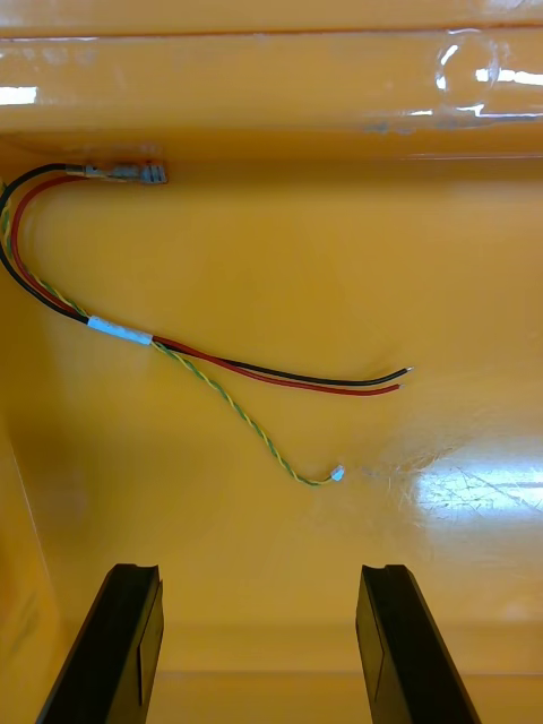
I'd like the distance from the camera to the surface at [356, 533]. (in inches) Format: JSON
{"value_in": 8.3}
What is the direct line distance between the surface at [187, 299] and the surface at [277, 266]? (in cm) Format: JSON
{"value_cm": 3.6}
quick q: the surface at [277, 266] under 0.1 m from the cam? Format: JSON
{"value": false}
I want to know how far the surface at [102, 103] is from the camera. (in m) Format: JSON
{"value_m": 0.082}
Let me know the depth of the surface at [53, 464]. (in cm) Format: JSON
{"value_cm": 19.7}
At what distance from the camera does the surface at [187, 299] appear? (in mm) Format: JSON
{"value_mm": 167}
